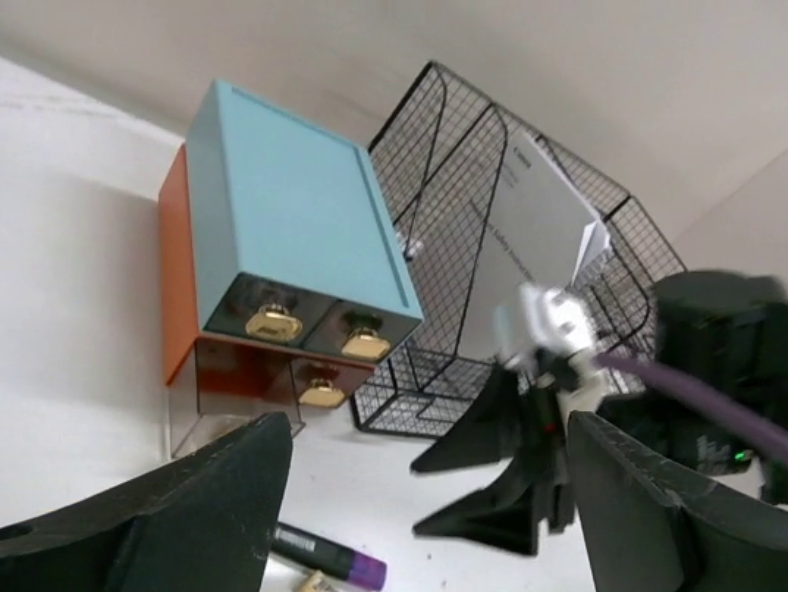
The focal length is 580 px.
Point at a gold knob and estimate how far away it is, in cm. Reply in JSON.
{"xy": [272, 323], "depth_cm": 41.1}
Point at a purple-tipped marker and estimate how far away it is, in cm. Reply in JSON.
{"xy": [301, 547], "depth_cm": 43.7}
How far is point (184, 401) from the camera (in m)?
0.45
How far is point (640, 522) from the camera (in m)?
0.09
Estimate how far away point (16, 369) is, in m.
0.39
